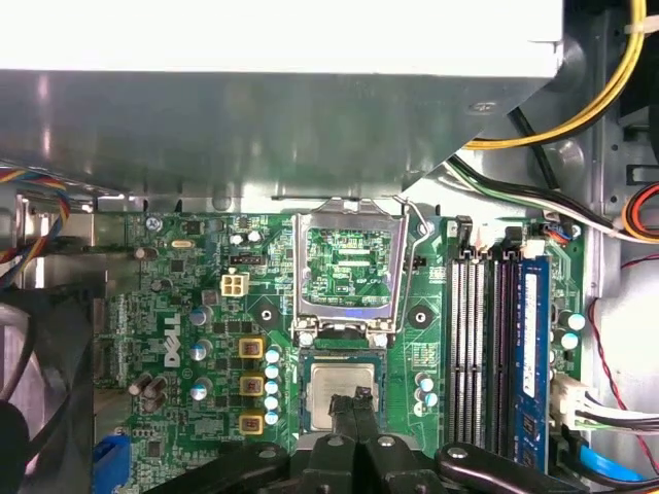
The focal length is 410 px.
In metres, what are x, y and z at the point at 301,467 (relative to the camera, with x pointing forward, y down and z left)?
(0.101, 0.054, 0.007)

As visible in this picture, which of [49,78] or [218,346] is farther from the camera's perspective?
[218,346]

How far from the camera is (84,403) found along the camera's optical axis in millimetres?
148

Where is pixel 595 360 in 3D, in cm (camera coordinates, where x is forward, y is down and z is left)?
(20.8, 5.6, -13.7)

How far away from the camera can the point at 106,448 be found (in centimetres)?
19.1

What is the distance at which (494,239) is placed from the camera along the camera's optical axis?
0.597 ft

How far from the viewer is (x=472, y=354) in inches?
7.73

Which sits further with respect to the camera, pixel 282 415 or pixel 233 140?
pixel 282 415

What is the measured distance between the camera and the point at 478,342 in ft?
0.645

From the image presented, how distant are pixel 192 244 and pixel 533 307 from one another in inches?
6.32

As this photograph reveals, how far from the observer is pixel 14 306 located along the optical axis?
12.2 cm

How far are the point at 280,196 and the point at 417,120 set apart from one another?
0.433 ft

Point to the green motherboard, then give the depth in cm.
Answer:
(197,310), 19.1 cm

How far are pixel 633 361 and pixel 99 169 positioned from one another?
264mm

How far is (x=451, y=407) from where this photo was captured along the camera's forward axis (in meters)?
0.198

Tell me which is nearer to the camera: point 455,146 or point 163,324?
point 455,146

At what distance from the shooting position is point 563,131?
15.5 cm

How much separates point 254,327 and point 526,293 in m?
0.128
